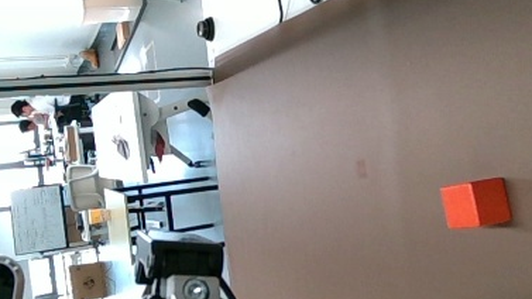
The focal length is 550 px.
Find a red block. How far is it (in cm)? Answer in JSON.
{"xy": [474, 203], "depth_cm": 58.4}
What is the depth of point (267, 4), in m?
1.107
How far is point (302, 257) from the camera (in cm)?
107.5
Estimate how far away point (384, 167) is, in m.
0.800
